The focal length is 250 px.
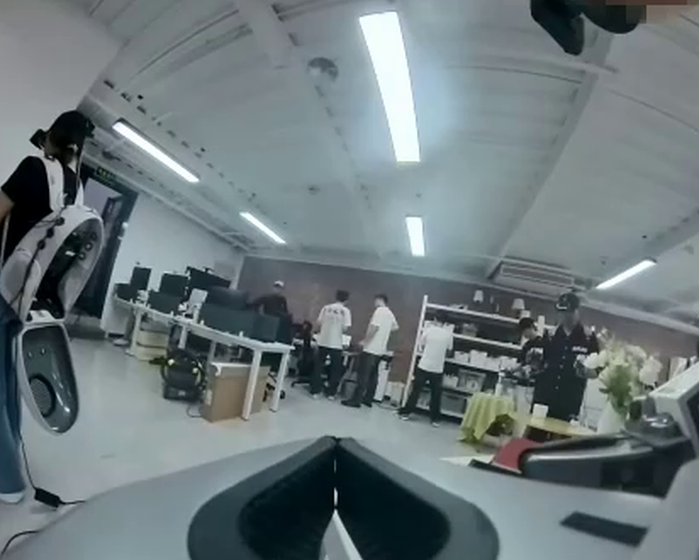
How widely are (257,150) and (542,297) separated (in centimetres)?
517.4

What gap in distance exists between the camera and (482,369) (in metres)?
3.802

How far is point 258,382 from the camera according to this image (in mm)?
2287

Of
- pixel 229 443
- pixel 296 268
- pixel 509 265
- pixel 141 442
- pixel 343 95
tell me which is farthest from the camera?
pixel 296 268

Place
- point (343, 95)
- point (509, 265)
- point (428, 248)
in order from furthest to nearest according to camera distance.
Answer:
point (428, 248), point (509, 265), point (343, 95)

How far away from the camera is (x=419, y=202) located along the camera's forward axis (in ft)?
10.946

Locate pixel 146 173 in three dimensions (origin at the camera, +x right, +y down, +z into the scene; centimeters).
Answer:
(-311.9, -177.9, 326.1)

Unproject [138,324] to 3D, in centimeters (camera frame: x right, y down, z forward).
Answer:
(-296.6, 55.5, 289.3)

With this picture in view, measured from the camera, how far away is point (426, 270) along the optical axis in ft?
15.611

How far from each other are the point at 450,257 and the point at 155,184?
5.267 metres

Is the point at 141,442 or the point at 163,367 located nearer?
the point at 141,442

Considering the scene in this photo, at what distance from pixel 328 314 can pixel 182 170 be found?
269.4 centimetres

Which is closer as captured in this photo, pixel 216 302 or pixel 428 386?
pixel 216 302

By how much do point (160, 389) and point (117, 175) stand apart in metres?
3.319

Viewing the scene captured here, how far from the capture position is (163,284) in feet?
9.848

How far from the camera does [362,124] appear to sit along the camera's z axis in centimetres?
226.3

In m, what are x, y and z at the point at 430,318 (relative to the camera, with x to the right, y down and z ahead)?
(1.451, 0.664, 4.472)

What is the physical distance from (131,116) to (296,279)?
387.5cm

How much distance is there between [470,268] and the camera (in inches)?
176.54

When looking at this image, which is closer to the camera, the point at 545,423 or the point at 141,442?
the point at 141,442

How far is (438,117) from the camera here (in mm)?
1989

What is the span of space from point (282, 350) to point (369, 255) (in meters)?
3.044

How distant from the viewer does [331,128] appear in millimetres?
2317
